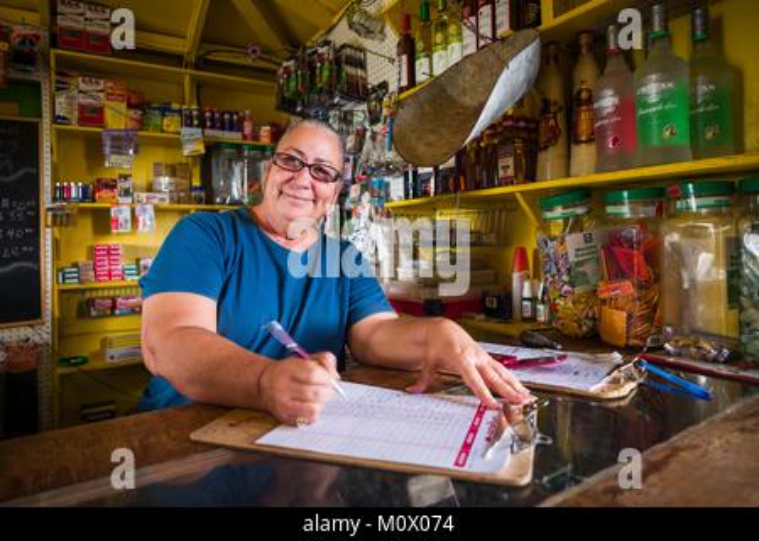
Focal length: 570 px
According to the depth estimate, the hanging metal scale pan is 38.9 in from the camera.
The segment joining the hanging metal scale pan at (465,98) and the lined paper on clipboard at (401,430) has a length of 24.9 in.
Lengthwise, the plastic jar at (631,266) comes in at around 9.8 in.
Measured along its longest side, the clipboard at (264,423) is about 13.3 in.
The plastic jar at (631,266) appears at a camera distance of 35.5 in.
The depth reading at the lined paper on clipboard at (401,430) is 22.4 in.
